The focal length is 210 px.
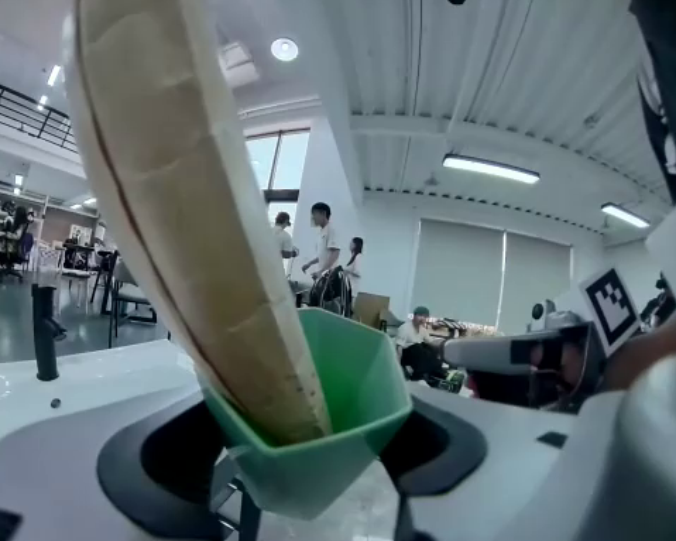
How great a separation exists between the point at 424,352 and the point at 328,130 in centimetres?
462.5

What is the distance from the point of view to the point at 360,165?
3133mm

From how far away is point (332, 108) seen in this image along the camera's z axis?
172.0cm

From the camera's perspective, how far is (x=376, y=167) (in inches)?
124.42

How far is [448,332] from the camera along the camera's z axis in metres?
3.45

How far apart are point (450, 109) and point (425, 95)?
1.029 feet

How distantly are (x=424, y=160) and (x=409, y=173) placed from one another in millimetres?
416

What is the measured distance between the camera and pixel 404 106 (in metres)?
1.89

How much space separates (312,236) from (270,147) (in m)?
2.94

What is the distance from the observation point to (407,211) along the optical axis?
12.814 feet

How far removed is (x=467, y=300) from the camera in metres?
3.64

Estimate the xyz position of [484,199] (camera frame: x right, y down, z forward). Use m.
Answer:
(2.663, -1.258, 3.489)

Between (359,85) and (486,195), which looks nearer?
(359,85)

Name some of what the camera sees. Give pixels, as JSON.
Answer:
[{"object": "tube", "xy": [201, 185]}, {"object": "green cup", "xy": [321, 473]}]

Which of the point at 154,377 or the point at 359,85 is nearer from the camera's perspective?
the point at 154,377

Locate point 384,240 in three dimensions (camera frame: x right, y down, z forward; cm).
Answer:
(85.8, -54.3, 392.5)

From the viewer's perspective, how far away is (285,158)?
4.81 meters

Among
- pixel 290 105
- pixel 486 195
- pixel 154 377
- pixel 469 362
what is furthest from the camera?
pixel 290 105
